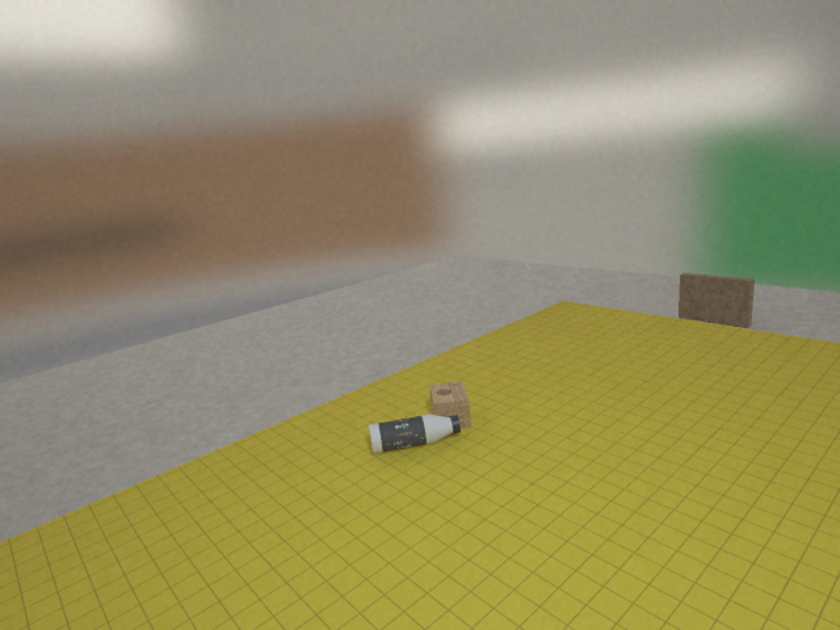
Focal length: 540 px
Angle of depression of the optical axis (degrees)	17
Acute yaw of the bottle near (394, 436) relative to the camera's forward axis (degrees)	82
